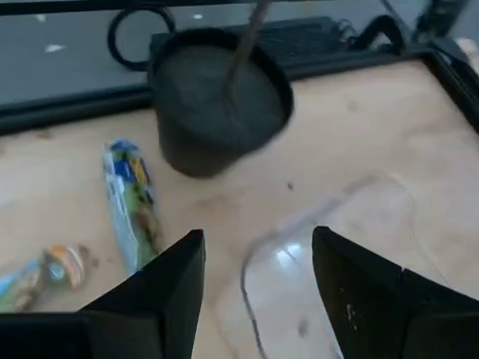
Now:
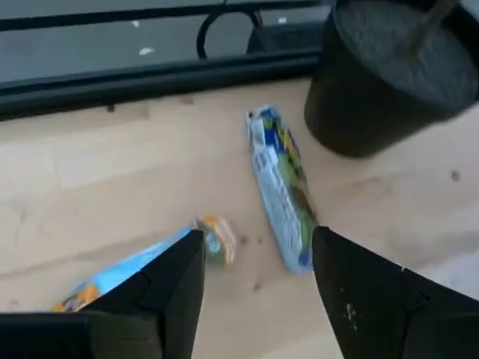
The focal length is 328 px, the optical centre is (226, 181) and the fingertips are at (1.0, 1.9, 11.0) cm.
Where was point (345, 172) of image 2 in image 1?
[193, 192]
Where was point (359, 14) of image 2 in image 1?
[186, 62]
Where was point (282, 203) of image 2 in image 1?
[127, 228]
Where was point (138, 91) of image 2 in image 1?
out of view
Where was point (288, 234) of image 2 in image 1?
[131, 254]
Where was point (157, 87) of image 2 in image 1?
[9, 126]
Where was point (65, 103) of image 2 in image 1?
out of view
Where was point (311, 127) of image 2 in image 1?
[164, 155]
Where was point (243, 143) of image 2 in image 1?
[99, 172]
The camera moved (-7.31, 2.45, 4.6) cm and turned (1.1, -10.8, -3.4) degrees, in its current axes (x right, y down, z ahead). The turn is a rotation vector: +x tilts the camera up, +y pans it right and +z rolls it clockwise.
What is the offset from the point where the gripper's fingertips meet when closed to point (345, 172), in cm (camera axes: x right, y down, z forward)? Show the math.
In image 1: (193, 192)
Lens distortion: small
With the camera's turn undone = (193, 192) rotated by (-1.1, 10.8, 3.4) degrees = (254, 198)
Parallax in x = 254 - 345 = -91 px
Pixels from centre = 254 - 226 = 28 px
Depth = (focal length × move right - pixels from centre × move ahead) / parallax = (328 × (-7.31) - 28 × 4.6) / (-91) = (-2397.68 - 128.8) / (-91) = -2526.48 / (-91) = 27.8 cm
Right of the camera = (x - centre x) × depth / focal length = (345 - 226) × 27.8 / 328 = 10.1 cm
Down from the camera = (y - centre y) × depth / focal length = (172 - 181) × 27.8 / 328 = -0.8 cm
From the fingertips = (right, down, depth) - fingertips = (10.1, -0.8, 27.8) - (1.0, 1.9, 11.0) = (9.1, -2.7, 16.8) cm
Would closing now pinch that exact spot? no
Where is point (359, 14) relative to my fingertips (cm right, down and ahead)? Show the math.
In image 1: (186, 62)
Lens distortion: small
With the camera's turn undone = (186, 62) rotated by (-1.1, 10.8, 3.4) degrees = (255, 69)
Parallax in x = 255 - 359 = -104 px
Pixels from centre = 255 - 226 = 29 px
Depth = (focal length × move right - pixels from centre × move ahead) / parallax = (328 × (-7.31) - 29 × 4.6) / (-104) = (-2397.68 - 133.4) / (-104) = -2531.08 / (-104) = 24.3 cm
Right of the camera ≈ 10.0 cm
Down from the camera ≈ -12.5 cm
From the fingertips = (right, down, depth) - fingertips = (10.0, -12.5, 24.3) - (1.0, 1.9, 11.0) = (9.0, -14.4, 13.3) cm
Would closing now pinch that exact spot? no
